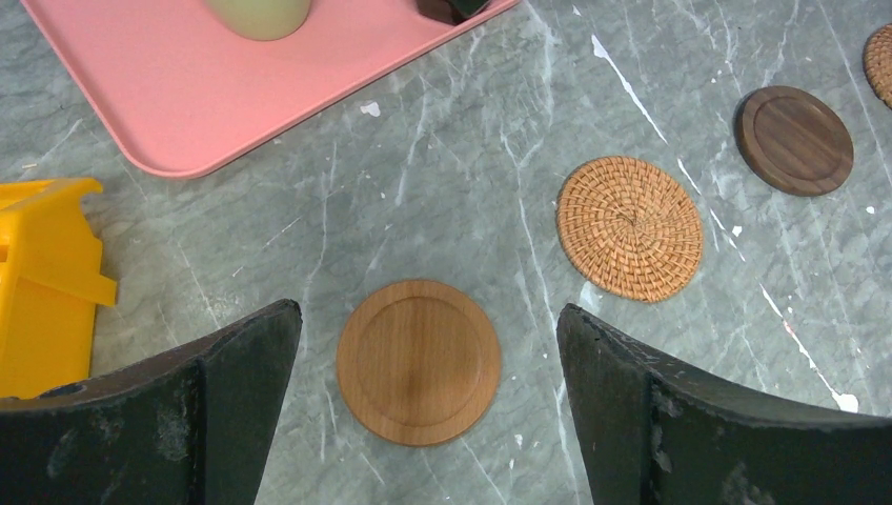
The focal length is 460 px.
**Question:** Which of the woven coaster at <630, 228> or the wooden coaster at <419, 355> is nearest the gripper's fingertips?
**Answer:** The wooden coaster.

